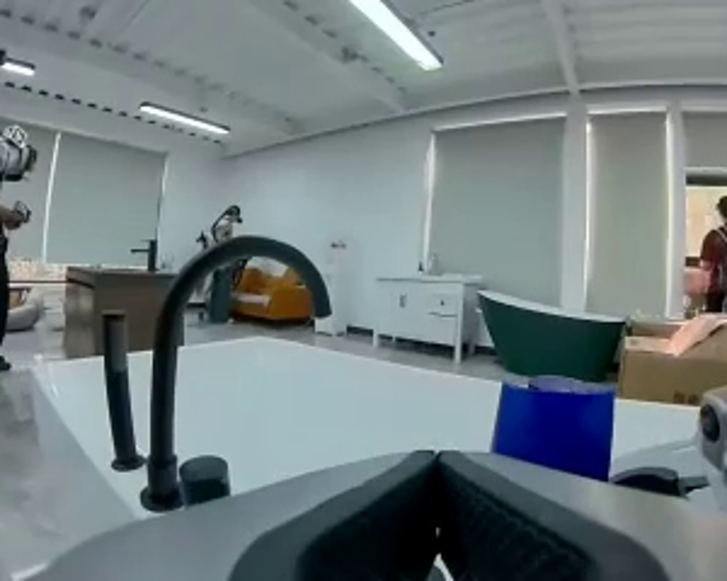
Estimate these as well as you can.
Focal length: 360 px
As seen in the photo, which lies farther from the camera: the spot at pixel (413, 93) or the spot at pixel (398, 49)? Format: JSON Answer: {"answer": "spot at pixel (413, 93)"}
How far does the bottle seen at (556, 427) lie from the point of view of this shot, in m? Format: JSON Answer: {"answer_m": 0.13}
Estimate the camera's range to the arched black faucet seen at (163, 395). Give it in m. Format: JSON Answer: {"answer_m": 0.35}
Estimate the camera's range to the spot at pixel (190, 475). Give it in m. Format: JSON Answer: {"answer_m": 0.28}
How far from the camera would you say the spot at pixel (456, 134) is, in m? Format: JSON Answer: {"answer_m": 3.75}
The spot at pixel (282, 206) or the spot at pixel (672, 284): which one is farther away from the camera? Format: JSON Answer: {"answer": "spot at pixel (282, 206)"}
distance camera the spot at pixel (115, 131)
Give it in m. Format: JSON Answer: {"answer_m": 4.48}
